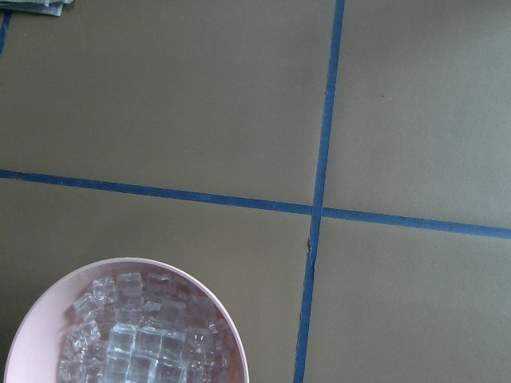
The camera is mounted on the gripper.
[request] How far should the jaws open to grab the ice at (88, 306)?
[reply] Approximately 2.4 centimeters.
[request] Let me know the depth of the ice at (88, 306).
[reply] Approximately 34.8 centimeters.
